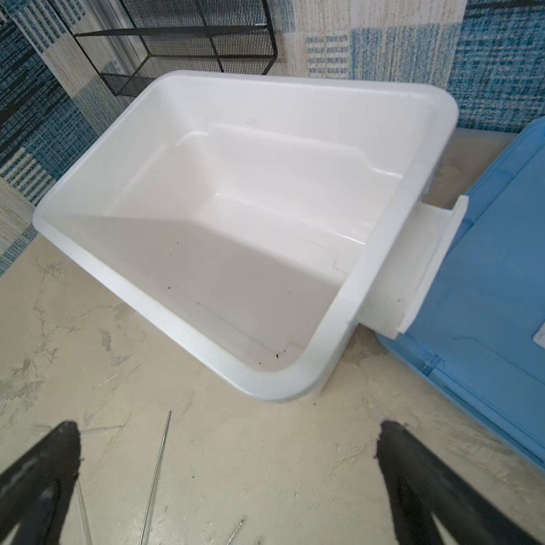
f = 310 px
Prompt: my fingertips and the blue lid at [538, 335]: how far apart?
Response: About 31.6 cm.

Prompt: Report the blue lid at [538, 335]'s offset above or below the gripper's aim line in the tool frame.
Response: Down: 7.9 cm.

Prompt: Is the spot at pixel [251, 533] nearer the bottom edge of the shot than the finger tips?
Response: Yes.

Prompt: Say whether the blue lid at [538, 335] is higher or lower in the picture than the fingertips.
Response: Higher.

